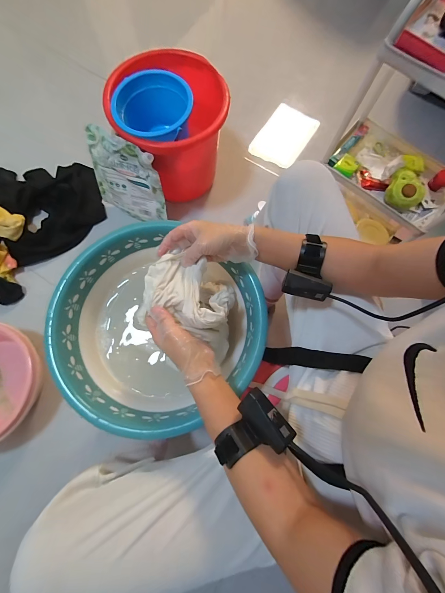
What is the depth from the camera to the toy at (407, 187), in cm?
60.7
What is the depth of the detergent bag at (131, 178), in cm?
77.3
